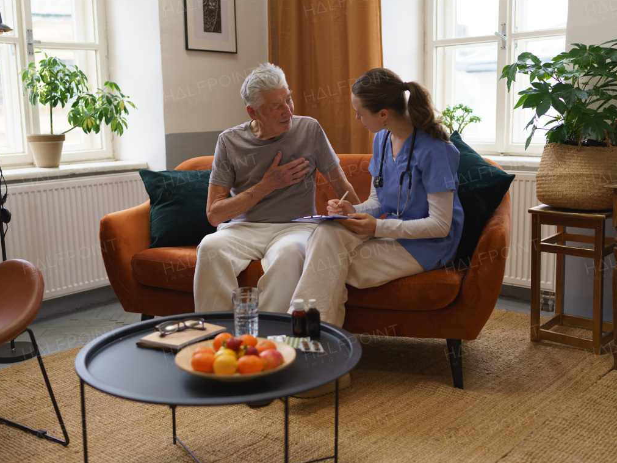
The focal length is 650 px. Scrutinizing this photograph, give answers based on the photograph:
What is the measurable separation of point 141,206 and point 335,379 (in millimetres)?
1668

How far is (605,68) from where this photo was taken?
2507 millimetres

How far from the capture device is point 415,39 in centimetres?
378

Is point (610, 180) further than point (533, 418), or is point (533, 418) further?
point (610, 180)

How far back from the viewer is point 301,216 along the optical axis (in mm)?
2568

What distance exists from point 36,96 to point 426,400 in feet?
7.76

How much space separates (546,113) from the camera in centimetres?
279

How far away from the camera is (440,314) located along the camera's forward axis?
2.25 m

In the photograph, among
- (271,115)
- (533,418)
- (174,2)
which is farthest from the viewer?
(174,2)

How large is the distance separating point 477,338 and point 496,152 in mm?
1254

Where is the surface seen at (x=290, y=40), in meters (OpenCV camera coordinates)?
(-0.10, -1.09, 3.68)

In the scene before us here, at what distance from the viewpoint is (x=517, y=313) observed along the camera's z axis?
320 cm

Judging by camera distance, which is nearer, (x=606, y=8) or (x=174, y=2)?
(x=606, y=8)

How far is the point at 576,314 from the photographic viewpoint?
3031 millimetres

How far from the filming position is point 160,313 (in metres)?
2.62

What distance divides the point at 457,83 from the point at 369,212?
1.67 metres

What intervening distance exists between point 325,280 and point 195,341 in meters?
0.64

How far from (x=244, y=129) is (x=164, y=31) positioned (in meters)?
1.24

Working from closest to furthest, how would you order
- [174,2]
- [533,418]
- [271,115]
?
[533,418] → [271,115] → [174,2]

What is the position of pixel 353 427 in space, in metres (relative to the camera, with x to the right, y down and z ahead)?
(0.14, 0.60, 2.01)

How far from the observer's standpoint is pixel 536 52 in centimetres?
346

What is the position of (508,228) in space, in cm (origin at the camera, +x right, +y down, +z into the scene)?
(71, -1, 231)

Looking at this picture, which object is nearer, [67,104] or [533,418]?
[533,418]
